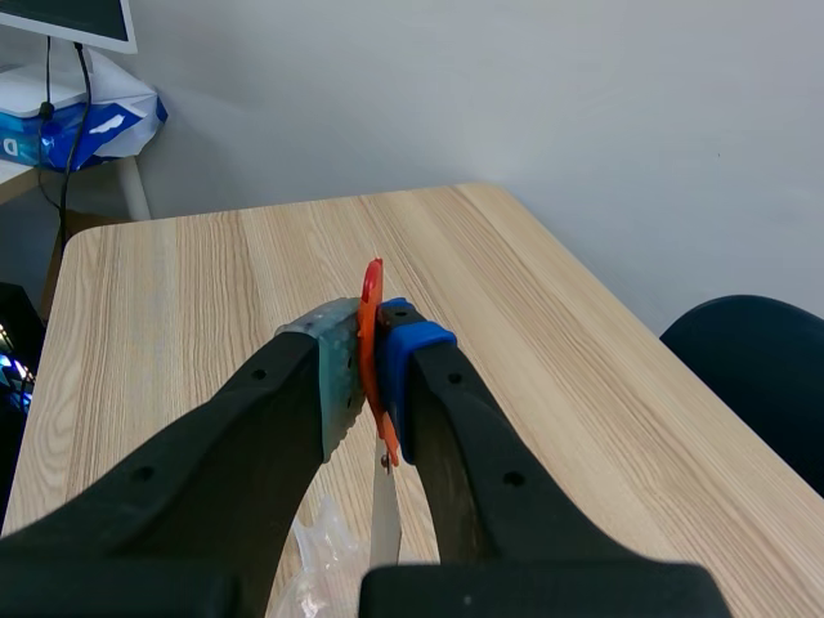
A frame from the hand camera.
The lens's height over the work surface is 0.365 metres.
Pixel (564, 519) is 0.310 metres above the work surface.
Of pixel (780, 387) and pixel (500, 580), pixel (780, 387) is lower.
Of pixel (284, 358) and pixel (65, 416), pixel (65, 416) is lower.
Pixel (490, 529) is 0.309 metres above the work surface.
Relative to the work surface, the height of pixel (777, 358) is 0.042 metres.
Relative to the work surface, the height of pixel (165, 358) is 0.000 metres.
